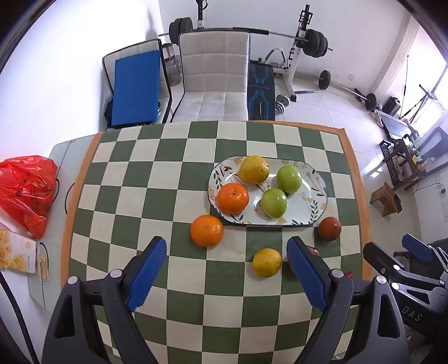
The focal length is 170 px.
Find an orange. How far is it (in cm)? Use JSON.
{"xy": [206, 230], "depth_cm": 30.0}
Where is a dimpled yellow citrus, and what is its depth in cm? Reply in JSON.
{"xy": [266, 262], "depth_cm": 27.6}
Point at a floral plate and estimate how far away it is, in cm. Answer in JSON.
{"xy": [307, 205], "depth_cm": 35.8}
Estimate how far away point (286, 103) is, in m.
1.402
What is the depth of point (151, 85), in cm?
72.7
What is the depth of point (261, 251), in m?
0.295
